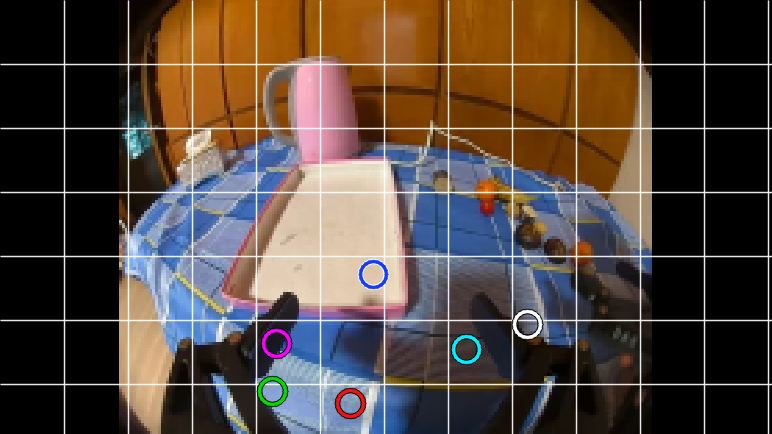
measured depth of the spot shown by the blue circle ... 0.21 metres
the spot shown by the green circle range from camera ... 0.12 metres
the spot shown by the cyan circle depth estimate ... 0.15 metres
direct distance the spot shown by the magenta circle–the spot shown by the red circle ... 0.10 metres
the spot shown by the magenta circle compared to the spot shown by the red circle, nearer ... the spot shown by the magenta circle
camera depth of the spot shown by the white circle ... 0.16 metres
